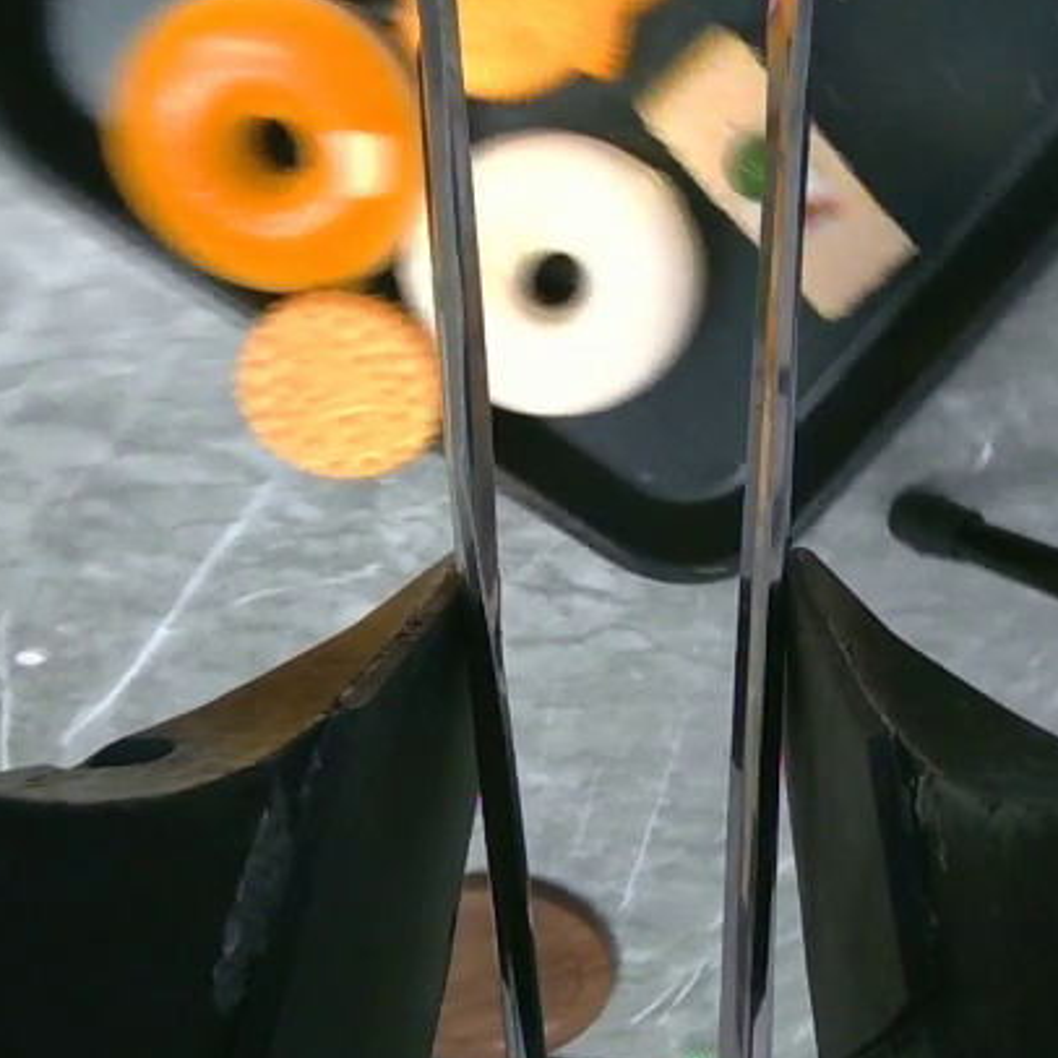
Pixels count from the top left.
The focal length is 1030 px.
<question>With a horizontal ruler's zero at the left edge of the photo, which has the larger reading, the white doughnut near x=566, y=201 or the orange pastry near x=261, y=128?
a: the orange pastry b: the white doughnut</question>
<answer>b</answer>
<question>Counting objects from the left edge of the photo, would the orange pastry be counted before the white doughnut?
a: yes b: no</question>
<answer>a</answer>
